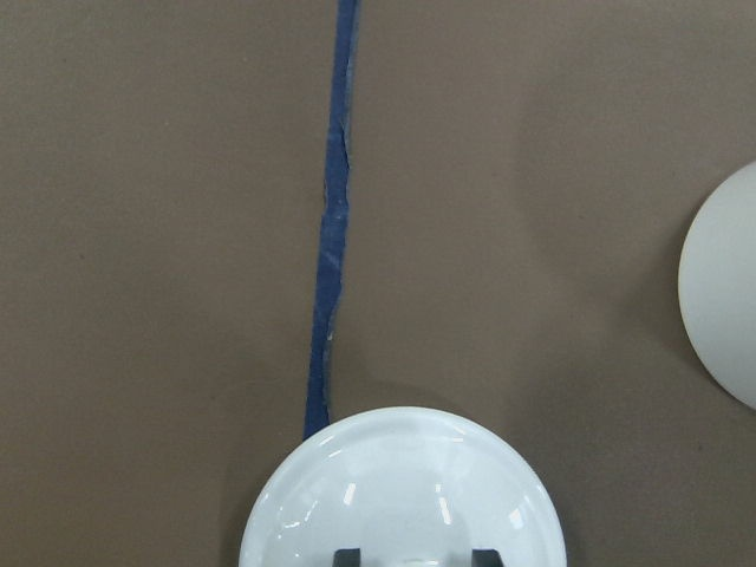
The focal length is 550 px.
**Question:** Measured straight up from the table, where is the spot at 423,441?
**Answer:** 0.7 inches

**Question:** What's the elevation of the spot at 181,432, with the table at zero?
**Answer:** 0.0 inches

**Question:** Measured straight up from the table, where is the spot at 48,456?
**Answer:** 0.0 inches

